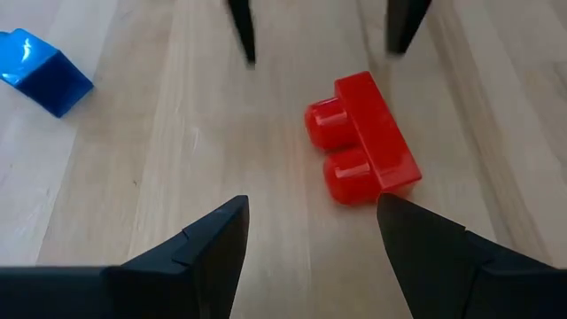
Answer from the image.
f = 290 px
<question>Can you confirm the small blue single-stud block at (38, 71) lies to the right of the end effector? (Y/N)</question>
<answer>N</answer>
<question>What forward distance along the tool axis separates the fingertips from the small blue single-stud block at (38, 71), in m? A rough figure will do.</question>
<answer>0.07 metres</answer>
